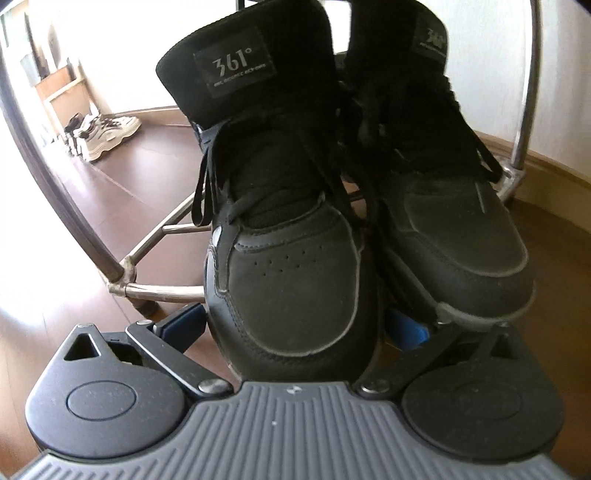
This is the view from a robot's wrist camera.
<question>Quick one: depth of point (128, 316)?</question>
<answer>roughly 26.6 centimeters</answer>
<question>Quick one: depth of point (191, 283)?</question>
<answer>roughly 28.4 centimeters</answer>
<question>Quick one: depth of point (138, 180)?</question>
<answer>roughly 52.6 centimeters</answer>
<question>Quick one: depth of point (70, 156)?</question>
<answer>roughly 102.1 centimeters</answer>
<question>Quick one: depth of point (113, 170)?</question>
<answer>roughly 62.9 centimeters</answer>
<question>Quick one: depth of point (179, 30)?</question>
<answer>roughly 48.5 centimeters</answer>
